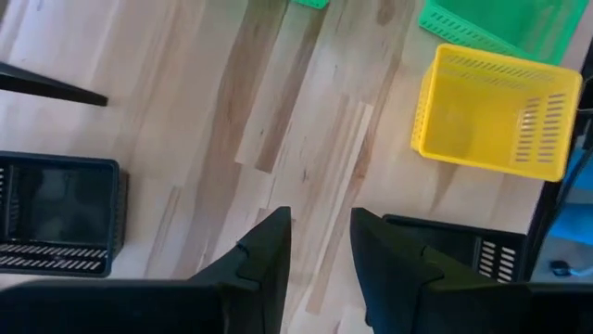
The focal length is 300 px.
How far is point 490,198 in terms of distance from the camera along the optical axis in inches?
14.34

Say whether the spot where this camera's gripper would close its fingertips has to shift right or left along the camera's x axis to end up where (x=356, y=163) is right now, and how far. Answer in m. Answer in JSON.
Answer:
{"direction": "right", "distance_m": 0.057}

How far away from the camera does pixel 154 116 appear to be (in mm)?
336

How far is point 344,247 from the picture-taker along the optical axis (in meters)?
0.35

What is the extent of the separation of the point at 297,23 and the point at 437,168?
0.24 meters

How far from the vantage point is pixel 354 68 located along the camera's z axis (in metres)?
0.35

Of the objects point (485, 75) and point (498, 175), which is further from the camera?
point (498, 175)

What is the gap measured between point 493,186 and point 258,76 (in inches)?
12.28

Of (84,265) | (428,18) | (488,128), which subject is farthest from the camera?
(488,128)

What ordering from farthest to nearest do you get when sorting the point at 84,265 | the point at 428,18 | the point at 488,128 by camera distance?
the point at 488,128, the point at 428,18, the point at 84,265

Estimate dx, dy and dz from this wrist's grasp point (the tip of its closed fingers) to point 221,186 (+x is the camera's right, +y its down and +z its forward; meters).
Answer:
(-0.098, 0.000, 0.233)

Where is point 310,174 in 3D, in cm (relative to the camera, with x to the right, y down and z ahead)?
(1.4, 0.6, 34.9)

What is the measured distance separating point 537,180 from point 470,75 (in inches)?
6.34

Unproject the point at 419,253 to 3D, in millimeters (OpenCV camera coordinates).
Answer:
(28, 20, 70)

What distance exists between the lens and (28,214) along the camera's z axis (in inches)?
12.85

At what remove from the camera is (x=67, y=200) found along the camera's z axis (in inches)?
12.95

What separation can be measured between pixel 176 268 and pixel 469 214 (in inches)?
13.87

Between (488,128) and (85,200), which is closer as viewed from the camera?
(85,200)

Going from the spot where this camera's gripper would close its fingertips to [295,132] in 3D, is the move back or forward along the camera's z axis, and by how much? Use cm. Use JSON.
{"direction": "forward", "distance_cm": 23.7}

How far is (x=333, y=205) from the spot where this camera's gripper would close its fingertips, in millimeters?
245

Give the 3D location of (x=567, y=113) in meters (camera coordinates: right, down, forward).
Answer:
(0.271, -0.056, 0.300)

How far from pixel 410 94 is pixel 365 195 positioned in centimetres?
13.1

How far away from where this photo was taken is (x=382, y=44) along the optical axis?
351 mm

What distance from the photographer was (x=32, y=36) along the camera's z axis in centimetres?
32.5

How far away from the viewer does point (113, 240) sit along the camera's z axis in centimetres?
29.3

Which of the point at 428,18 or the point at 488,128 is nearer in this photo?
the point at 428,18

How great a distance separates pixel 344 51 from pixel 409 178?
0.551ft
